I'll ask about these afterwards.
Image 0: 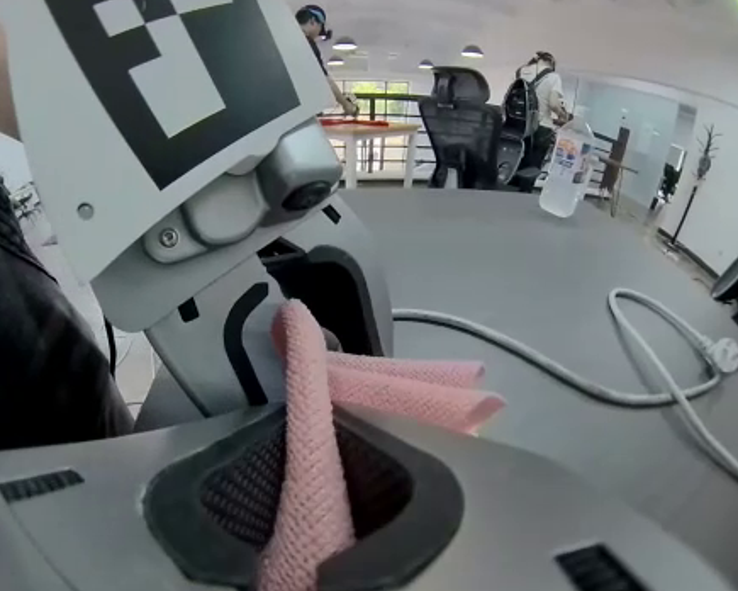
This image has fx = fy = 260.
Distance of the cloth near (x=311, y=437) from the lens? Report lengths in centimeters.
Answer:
~6.3 cm.
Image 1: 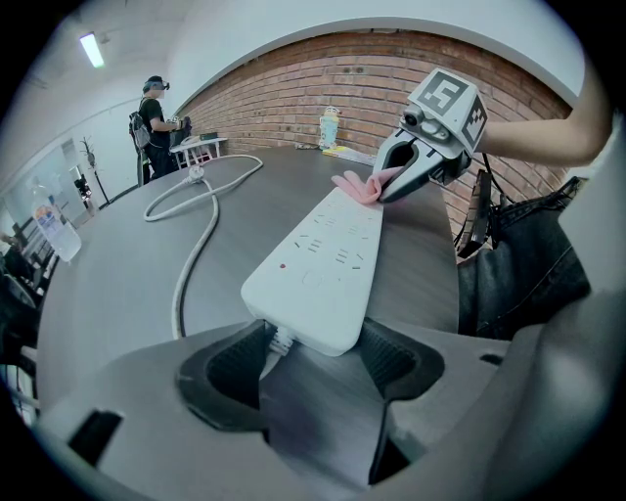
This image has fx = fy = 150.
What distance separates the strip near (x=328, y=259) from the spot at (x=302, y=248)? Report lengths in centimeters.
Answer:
~2.4 cm.
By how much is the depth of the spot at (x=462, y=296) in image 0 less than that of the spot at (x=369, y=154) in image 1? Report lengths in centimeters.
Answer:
44.9 cm.
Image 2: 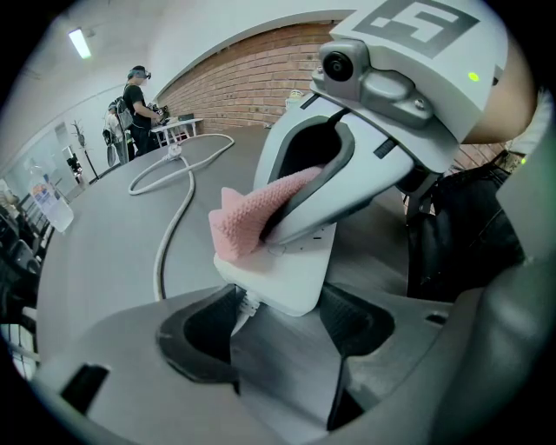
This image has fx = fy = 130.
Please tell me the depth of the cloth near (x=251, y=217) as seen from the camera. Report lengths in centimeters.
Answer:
~8.0 cm.
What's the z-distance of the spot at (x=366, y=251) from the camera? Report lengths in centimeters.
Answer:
~14.2 cm.
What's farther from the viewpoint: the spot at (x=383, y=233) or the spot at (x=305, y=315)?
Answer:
The spot at (x=383, y=233).
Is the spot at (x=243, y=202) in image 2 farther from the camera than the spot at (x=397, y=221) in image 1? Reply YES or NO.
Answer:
NO.
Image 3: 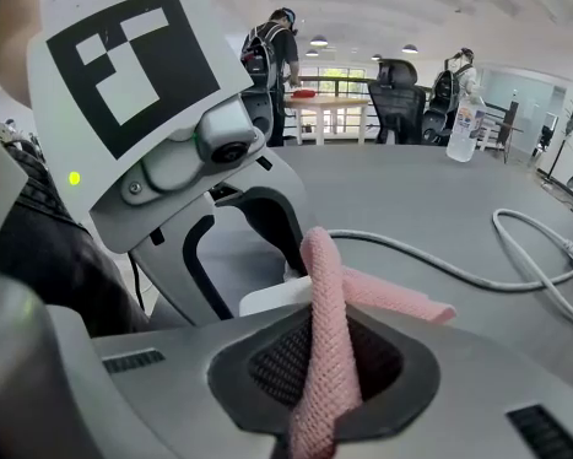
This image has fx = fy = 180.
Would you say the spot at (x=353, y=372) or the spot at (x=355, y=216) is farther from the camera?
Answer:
The spot at (x=355, y=216).
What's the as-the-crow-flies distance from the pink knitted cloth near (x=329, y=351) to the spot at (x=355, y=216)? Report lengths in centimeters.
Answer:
~18.3 cm.
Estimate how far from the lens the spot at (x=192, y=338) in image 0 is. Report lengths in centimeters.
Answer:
~9.0 cm.
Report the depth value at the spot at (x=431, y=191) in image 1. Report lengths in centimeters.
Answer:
~42.3 cm.
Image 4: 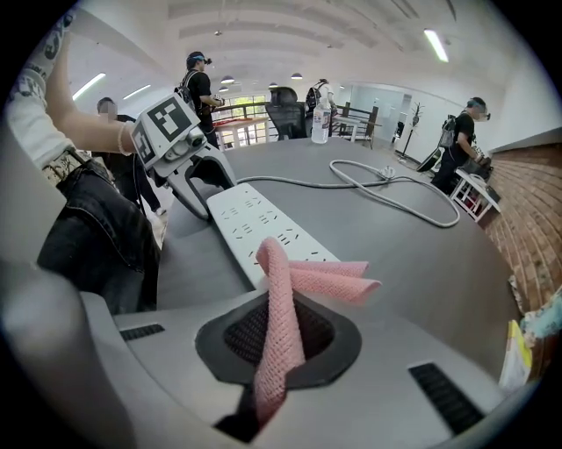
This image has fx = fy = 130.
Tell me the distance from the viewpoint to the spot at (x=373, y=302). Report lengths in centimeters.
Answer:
~12.1 cm.
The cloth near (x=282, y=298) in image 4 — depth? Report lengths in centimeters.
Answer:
~8.2 cm.
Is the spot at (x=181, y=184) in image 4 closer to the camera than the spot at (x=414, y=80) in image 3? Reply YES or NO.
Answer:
YES.
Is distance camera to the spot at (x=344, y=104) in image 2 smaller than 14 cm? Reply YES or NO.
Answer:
YES.
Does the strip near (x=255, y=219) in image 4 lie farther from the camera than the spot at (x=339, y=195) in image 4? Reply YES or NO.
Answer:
NO.
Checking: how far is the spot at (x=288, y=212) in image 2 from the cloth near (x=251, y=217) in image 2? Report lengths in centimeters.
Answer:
~3.0 cm.
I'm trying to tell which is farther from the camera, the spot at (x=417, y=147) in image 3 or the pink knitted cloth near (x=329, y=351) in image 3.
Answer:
The spot at (x=417, y=147) in image 3.
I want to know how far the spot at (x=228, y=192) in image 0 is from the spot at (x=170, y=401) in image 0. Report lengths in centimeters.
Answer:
~14.0 cm.
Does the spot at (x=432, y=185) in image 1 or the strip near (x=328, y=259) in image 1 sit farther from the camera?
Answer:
The spot at (x=432, y=185) in image 1.
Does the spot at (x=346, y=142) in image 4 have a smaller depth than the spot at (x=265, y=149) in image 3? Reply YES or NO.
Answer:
NO.
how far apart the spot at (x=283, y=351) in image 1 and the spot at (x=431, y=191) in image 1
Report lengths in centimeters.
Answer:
~61.2 cm.
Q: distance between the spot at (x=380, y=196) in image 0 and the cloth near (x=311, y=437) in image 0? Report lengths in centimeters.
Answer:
~43.3 cm.
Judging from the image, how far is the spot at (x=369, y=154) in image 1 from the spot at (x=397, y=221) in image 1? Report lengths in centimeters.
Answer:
~66.6 cm.
